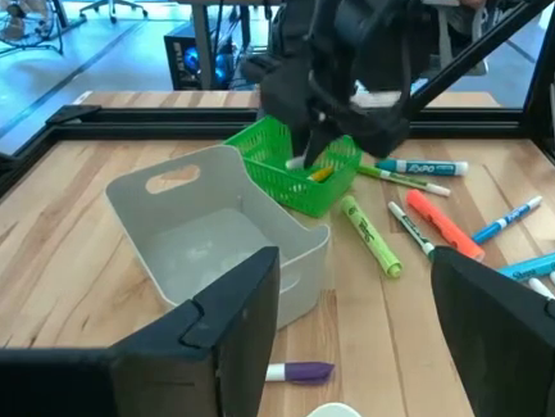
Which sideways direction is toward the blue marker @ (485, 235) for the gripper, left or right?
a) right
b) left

a) right

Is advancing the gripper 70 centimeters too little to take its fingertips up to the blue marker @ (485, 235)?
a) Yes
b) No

b) No

